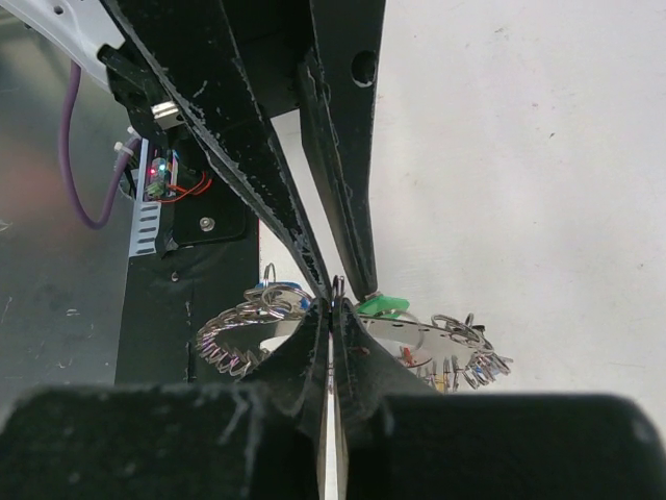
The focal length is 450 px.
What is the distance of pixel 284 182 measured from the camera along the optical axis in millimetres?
127

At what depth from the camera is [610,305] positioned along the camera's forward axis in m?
0.33

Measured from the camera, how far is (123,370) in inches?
14.86

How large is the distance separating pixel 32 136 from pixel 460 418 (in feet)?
1.95

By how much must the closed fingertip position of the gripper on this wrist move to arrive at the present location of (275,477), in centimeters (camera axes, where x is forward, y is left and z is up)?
(-10.8, 0.5, -0.2)

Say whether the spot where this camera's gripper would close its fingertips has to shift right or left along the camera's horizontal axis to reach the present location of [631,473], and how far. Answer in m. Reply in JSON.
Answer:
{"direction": "right", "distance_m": 0.020}

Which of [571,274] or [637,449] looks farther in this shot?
[571,274]

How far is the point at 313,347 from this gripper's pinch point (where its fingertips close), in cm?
5.0

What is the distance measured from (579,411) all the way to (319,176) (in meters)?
0.12

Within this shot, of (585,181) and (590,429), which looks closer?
(590,429)

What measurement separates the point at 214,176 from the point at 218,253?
0.08 meters

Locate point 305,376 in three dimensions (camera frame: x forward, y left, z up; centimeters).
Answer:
(8.3, 0.5, -2.3)

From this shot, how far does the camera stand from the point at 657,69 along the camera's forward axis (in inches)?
16.02

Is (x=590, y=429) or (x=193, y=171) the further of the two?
(x=193, y=171)

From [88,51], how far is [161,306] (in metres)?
0.21

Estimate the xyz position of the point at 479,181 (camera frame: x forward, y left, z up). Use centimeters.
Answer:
(39.1, -12.7, 5.9)

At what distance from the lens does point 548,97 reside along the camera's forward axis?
41.3cm

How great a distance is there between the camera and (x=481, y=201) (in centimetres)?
38.4

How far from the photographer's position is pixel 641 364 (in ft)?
1.04

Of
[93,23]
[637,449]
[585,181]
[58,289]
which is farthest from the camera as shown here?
[58,289]

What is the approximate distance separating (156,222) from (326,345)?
370mm

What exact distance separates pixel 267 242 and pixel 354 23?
1.001 feet

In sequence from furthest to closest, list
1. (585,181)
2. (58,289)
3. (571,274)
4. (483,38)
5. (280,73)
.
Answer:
(483,38)
(58,289)
(585,181)
(571,274)
(280,73)

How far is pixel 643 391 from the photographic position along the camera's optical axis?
0.31m

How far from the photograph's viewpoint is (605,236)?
35.5cm

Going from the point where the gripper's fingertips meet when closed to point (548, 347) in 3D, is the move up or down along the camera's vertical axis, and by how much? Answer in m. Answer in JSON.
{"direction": "down", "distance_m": 0.053}

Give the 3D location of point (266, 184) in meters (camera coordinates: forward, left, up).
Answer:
(0.126, 0.018, 0.018)
